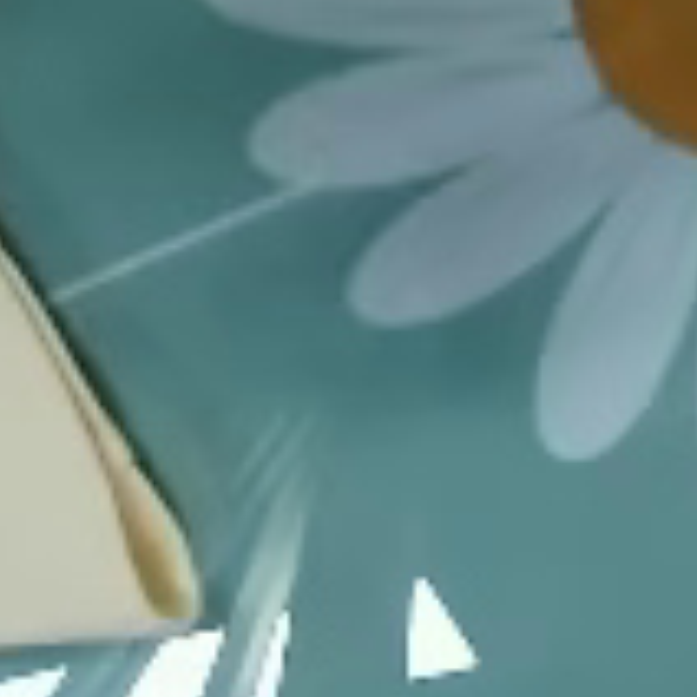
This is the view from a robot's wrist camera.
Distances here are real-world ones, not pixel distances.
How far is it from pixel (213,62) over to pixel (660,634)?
I'd say 10.1 cm.

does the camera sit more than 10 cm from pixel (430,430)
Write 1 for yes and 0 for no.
1

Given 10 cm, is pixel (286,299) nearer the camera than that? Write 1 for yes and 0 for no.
0

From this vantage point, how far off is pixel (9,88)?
It's 20.0 cm away.

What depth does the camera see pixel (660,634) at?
I'd estimate 21.5 cm.

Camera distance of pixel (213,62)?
The depth is 18.9 cm.

